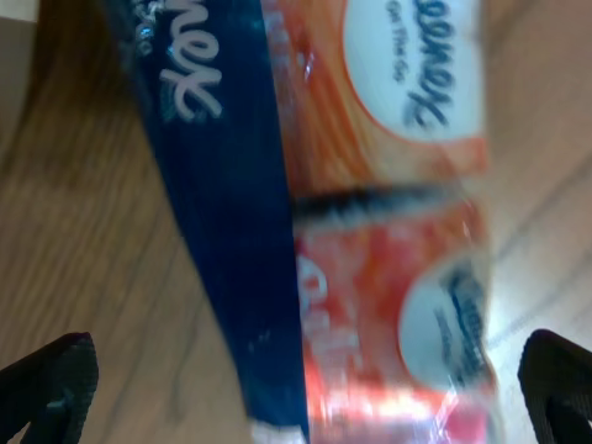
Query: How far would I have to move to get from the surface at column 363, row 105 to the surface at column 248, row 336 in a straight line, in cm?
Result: 5.4 cm
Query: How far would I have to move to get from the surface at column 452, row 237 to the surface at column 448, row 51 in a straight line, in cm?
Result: 3.5 cm
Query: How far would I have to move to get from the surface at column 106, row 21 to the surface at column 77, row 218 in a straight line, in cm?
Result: 6.6 cm
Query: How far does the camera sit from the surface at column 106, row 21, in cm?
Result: 12.1 cm
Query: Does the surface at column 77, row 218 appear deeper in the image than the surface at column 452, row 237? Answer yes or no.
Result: yes
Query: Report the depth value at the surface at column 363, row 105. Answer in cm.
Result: 7.4 cm
